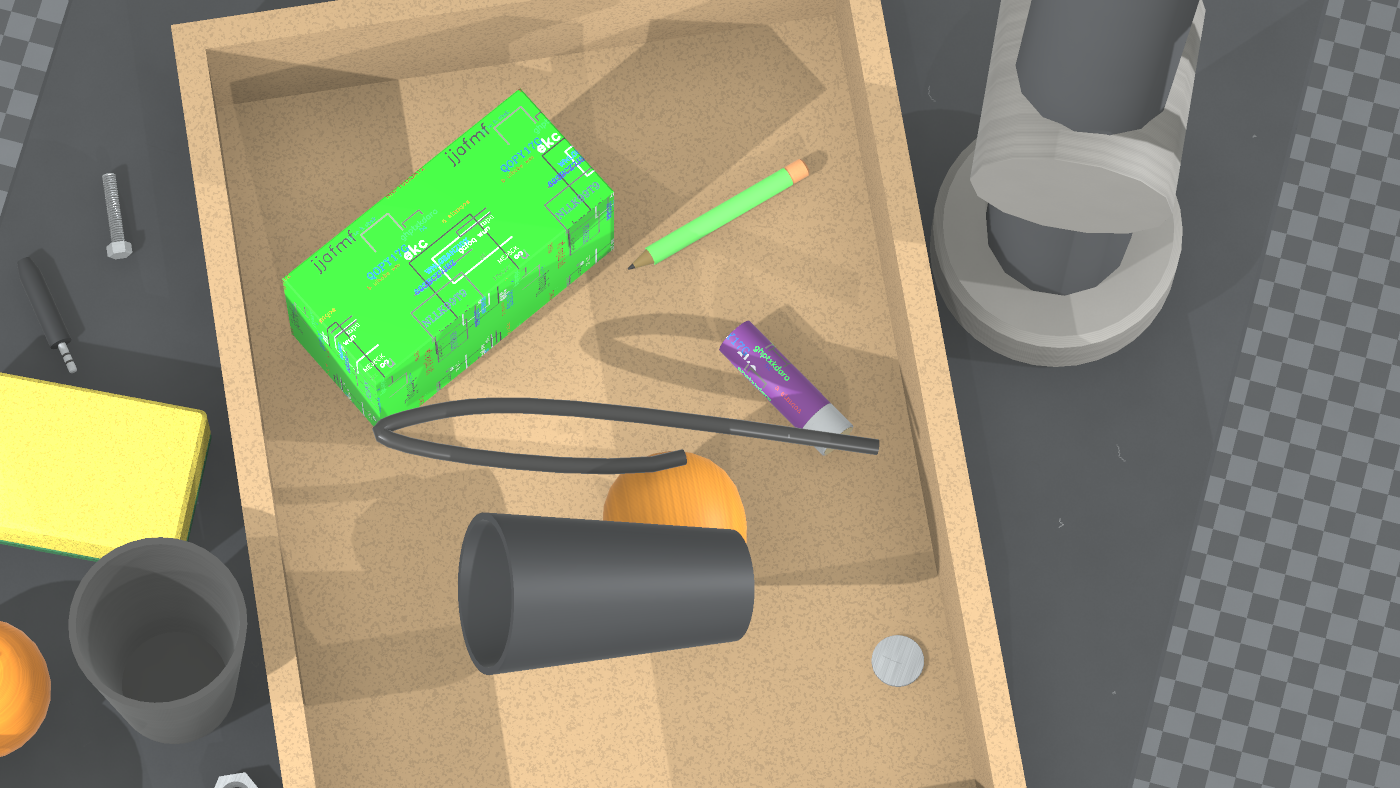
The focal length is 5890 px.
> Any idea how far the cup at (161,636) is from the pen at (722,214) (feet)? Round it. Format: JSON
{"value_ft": 1}
